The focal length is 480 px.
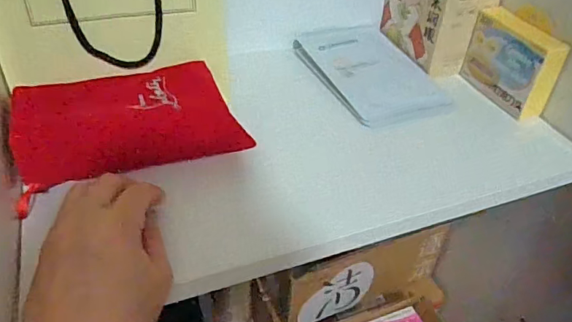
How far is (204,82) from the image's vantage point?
399 millimetres

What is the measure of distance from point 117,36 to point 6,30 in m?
0.074

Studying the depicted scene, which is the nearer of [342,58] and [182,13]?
[182,13]

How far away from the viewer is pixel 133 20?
0.380 m

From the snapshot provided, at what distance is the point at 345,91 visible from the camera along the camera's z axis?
18.61 inches

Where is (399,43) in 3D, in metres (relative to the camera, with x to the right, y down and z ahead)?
(0.130, -0.134, 0.536)

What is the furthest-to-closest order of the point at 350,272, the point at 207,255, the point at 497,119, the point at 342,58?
the point at 350,272 → the point at 342,58 → the point at 497,119 → the point at 207,255

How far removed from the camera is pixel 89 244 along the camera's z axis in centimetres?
26.2

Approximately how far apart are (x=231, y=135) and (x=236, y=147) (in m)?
0.011

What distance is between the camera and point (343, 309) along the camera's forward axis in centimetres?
62.9

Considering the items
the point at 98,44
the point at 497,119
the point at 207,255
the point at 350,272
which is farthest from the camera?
the point at 350,272

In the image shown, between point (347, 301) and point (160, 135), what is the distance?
0.377 metres

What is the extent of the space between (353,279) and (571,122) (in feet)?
1.016

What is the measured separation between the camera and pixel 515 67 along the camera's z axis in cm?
44.3

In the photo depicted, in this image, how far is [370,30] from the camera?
0.565 metres

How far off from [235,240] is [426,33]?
30.0 cm

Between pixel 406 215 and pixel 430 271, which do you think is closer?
pixel 406 215

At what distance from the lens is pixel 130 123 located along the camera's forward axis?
35.4 cm

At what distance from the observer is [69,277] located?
25.4 centimetres

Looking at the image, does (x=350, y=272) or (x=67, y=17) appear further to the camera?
(x=350, y=272)

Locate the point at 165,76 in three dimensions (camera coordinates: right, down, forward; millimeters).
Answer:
(-98, -70, 395)

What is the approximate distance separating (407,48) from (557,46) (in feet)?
0.498

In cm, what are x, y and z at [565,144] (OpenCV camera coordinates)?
(26.1, -1.5, 43.5)
